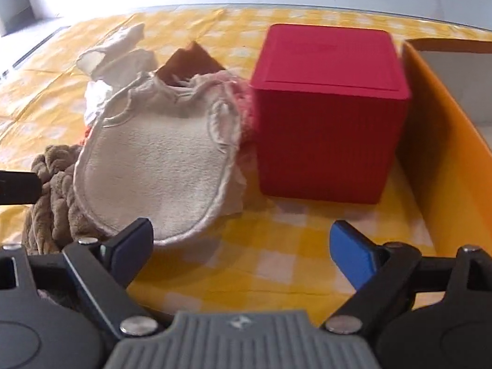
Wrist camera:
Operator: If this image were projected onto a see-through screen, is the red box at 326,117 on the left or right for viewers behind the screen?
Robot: Left
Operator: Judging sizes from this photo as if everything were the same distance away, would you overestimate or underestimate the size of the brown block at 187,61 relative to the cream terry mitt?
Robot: Underestimate
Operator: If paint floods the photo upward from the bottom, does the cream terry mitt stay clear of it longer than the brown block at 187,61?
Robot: No
